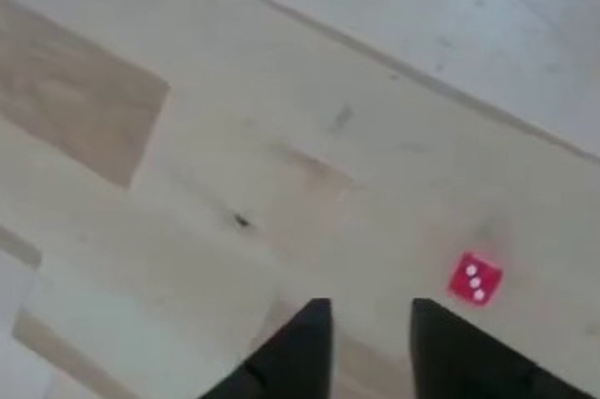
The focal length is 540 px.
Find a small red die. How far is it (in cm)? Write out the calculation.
Location: (476, 277)
Endpoints: (456, 271), (496, 291)
Apparent size = √((496 - 456)² + (291 - 271)²) = 45 px
Real size ≈ 1.4 cm
Distance from the camera = focal length · real size / apparent size = 540 · 1.4 / 45 = 16.8 cm
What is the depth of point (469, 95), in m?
0.18
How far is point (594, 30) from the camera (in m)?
0.17
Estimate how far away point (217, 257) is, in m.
0.21
